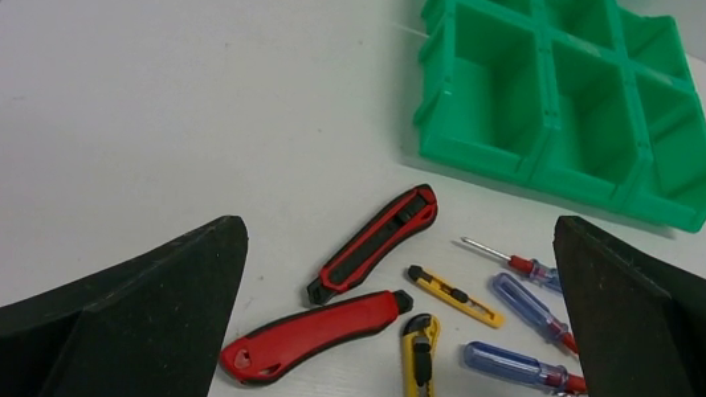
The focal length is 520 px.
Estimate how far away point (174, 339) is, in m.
0.106
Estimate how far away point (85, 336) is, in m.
0.078
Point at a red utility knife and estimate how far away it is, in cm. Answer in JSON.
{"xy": [270, 351], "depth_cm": 36.1}
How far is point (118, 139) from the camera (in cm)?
40.8
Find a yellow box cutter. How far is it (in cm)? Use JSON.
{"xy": [437, 287], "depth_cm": 45.6}
